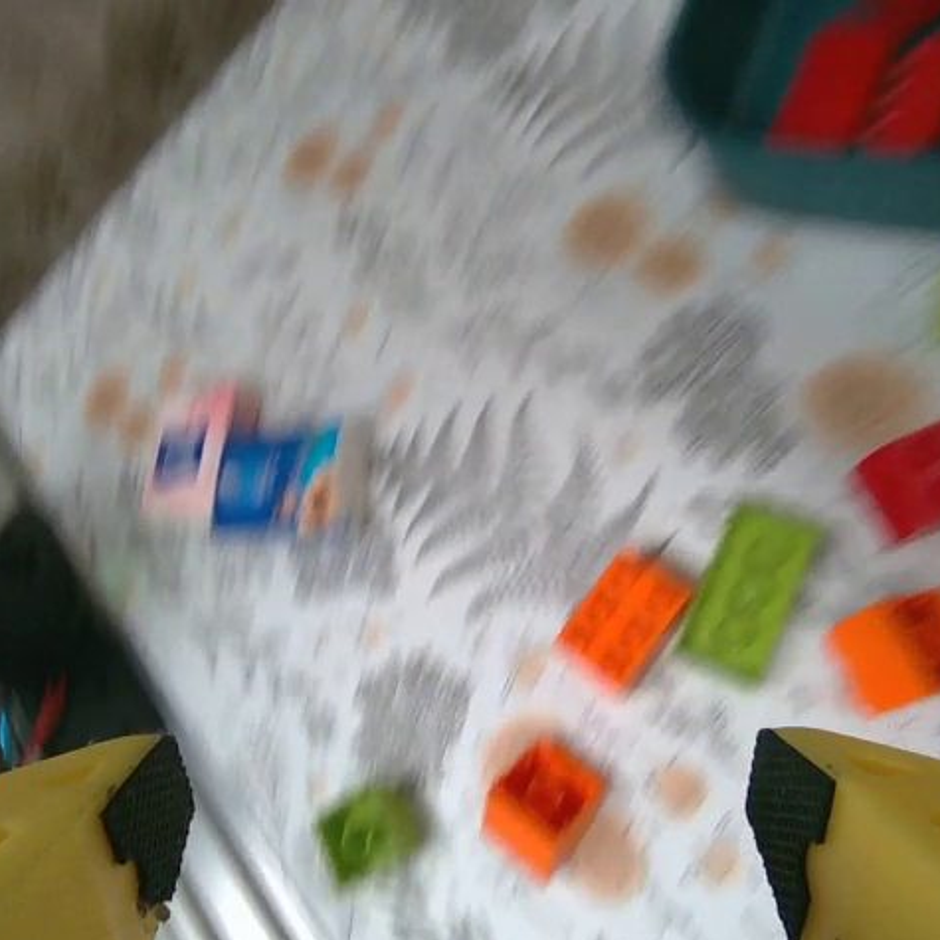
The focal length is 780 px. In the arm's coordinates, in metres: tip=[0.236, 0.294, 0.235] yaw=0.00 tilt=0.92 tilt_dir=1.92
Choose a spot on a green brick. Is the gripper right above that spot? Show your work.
Green brick: pixel (752, 582)
Going straight down, the gripper lands at: (720, 791)
Gap right in the image ≈ 0.023 m
Gap up in the image ≈ 0.071 m
Image right, in the arm's axes = (cos(yaw), sin(yaw)) = (cos(0.00), sin(0.00)) = (1.000, 0.000)
Image up, in the arm's axes = (-sin(yaw), cos(yaw)) = (0.000, 1.000)
Move = gap right · image right + gap up · image up = 0.023 · (1.000, 0.000) + 0.071 · (0.000, 1.000) = (0.023, 0.071) m
New position = tip + move = (0.236, 0.294) + (0.023, 0.071) = (0.259, 0.365) m
Distance to move = √(0.023² + 0.071²) = 0.075 m
Lined up (within 0.02 m)? 0.075 ≥ 0.02, so no
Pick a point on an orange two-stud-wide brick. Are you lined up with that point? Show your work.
Orange two-stud-wide brick: pixel (616, 632)
Going straight down, the gripper lands at: (720, 791)
Gap right in the image ≈ -0.028 m
Gap up in the image ≈ 0.056 m
Image right, in the arm's axes = (cos(yaw), sin(yaw)) = (cos(0.00), sin(0.00)) = (1.000, 0.000)
Image up, in the arm's axes = (-sin(yaw), cos(yaw)) = (0.000, 1.000)
Move = gap right · image right + gap up · image up = -0.028 · (1.000, 0.000) + 0.056 · (0.000, 1.000) = (-0.028, 0.056) m
New position = tip + move = (0.236, 0.294) + (-0.028, 0.056) = (0.208, 0.350) m
Distance to move = √((-0.028)² + 0.056²) = 0.063 m
Lined up (within 0.02 m)? 0.063 ≥ 0.02, so no
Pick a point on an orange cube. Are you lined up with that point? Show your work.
Orange cube: pixel (545, 802)
Going straight down, the gripper lands at: (720, 791)
Gap right in the image ≈ -0.061 m
Gap up in the image ≈ -0.002 m
Image right, in the arm's axes = (cos(yaw), sin(yaw)) = (cos(0.00), sin(0.00)) = (1.000, 0.000)
Image up, in the arm's axes = (-sin(yaw), cos(yaw)) = (0.000, 1.000)
Move = gap right · image right + gap up · image up = -0.061 · (1.000, 0.000) + (-0.002) · (0.000, 1.000) = (-0.061, -0.002) m
New position = tip + move = (0.236, 0.294) + (-0.061, -0.002) = (0.175, 0.292) m
Distance to move = √((-0.061)² + (-0.002)²) = 0.061 m
Lined up (within 0.02 m)? 0.061 ≥ 0.02, so no
